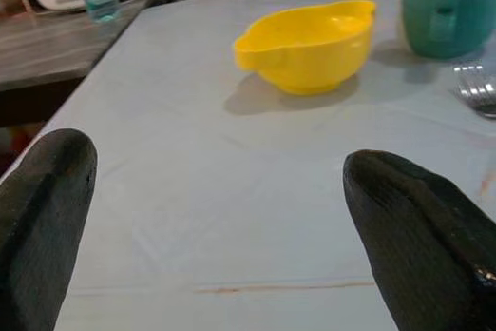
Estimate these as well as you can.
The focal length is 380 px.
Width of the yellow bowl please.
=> about 10.7 cm
